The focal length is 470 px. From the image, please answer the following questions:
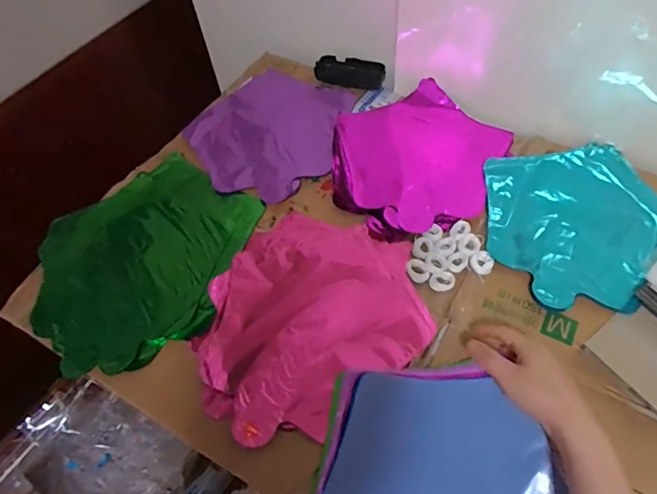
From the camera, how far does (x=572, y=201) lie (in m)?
0.605

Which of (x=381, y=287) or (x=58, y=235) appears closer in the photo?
(x=381, y=287)

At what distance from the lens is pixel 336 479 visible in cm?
44.2

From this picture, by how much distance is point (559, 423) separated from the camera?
38.5cm

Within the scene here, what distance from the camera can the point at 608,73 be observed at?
2.003ft

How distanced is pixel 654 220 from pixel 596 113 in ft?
0.541

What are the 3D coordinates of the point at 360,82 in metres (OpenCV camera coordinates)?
(0.053, -0.273, 0.783)

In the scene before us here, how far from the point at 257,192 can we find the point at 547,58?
42.4cm

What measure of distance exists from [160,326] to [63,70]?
0.660 meters

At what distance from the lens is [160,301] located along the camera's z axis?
0.557 m

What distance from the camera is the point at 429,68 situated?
2.293 ft

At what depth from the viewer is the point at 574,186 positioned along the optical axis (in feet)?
2.029

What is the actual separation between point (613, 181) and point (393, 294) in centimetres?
34.3

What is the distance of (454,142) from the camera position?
2.174 ft

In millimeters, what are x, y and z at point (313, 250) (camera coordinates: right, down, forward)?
(-18, 4, 582)

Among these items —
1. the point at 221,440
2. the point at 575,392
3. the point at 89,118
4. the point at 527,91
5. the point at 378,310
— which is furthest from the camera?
the point at 89,118

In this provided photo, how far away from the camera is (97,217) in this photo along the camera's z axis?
2.071ft

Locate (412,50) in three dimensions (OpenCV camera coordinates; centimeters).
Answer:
(12.2, -28.6, 68.8)

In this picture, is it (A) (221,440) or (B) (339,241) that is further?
(B) (339,241)

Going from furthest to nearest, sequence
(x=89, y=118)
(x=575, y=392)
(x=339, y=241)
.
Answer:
(x=89, y=118)
(x=339, y=241)
(x=575, y=392)

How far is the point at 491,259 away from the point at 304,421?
28.1 centimetres

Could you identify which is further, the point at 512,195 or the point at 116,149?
the point at 116,149

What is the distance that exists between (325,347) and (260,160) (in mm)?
293
